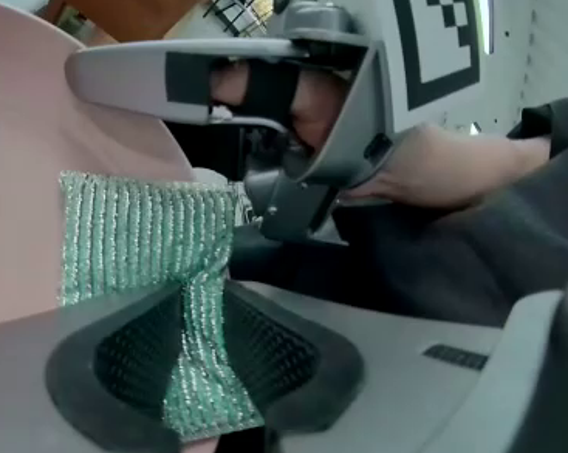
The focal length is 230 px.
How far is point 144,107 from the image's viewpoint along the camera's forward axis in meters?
0.070

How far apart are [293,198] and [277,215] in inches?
0.53

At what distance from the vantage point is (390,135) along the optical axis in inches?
3.35

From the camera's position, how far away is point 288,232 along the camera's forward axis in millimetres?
145

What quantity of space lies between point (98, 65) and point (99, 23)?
31.74 inches

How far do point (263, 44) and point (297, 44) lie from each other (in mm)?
12

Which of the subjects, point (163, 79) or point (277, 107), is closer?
point (163, 79)

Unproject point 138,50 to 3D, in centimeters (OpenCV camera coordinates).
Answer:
(-4.9, -6.4, 5.7)

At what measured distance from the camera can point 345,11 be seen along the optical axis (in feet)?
0.230

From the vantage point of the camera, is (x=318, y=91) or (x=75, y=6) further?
(x=75, y=6)

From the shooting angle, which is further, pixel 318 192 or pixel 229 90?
pixel 318 192

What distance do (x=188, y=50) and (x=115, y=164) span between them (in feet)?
0.272

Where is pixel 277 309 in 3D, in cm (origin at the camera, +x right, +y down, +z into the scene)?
(-0.1, 3.0, 8.7)

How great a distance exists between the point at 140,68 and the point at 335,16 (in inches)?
3.08

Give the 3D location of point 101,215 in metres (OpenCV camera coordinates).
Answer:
(-0.087, -0.001, 0.091)

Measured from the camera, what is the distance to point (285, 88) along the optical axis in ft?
0.267

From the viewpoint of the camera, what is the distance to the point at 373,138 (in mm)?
89

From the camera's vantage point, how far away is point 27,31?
3.8 cm

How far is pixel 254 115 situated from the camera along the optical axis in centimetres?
8.7

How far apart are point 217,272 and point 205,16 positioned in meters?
3.175

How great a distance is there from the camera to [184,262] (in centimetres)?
11.3
